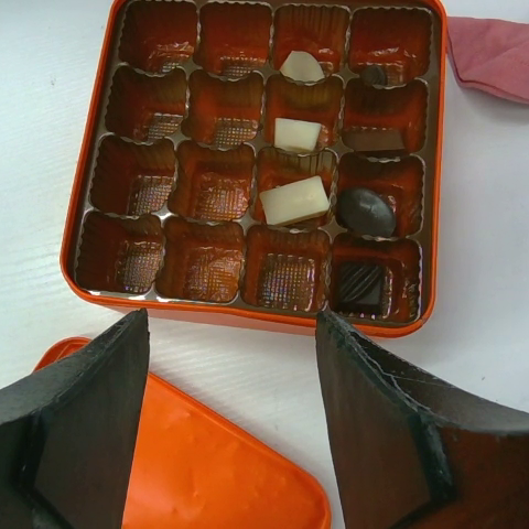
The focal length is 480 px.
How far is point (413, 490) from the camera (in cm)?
6.8
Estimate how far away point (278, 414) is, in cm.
26.7
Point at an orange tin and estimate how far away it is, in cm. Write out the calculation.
Pixel: (436, 165)
Edges: (80, 153), (440, 169)
Apparent size = √((440 − 80)² + (169 − 153)²) = 360 px
Actual size ≈ 18.4 cm
Depth = focal length × actual size / apparent size = 480 × 18.4 / 360 = 24.5 cm
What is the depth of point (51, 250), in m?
0.304
